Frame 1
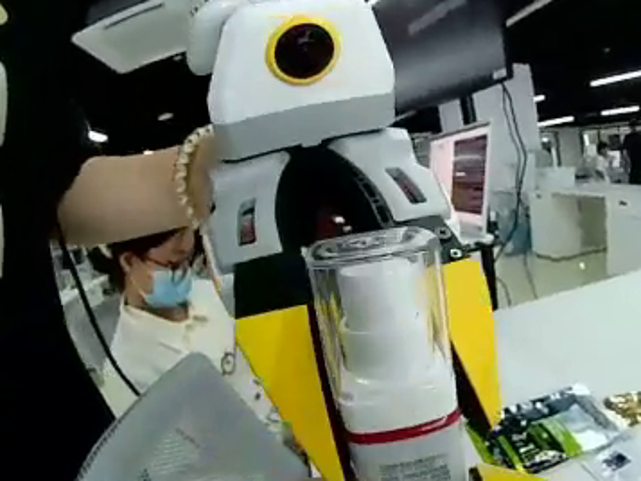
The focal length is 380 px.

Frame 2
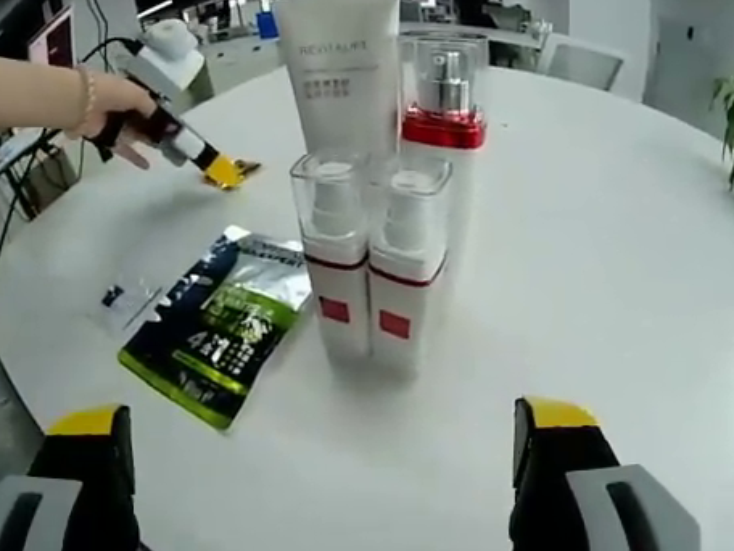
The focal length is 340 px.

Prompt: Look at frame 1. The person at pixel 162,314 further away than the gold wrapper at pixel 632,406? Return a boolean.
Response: True

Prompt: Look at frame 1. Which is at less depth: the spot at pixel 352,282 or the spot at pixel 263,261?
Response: The spot at pixel 352,282

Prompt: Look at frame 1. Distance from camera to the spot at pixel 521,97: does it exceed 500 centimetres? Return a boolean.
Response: False

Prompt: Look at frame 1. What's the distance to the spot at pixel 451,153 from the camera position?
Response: 86.8 centimetres

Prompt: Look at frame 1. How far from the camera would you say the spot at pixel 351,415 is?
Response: 7.7 centimetres

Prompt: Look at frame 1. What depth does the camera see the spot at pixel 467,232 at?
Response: 77.9 centimetres

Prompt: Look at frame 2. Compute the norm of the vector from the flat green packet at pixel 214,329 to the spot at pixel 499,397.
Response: 18.9 centimetres

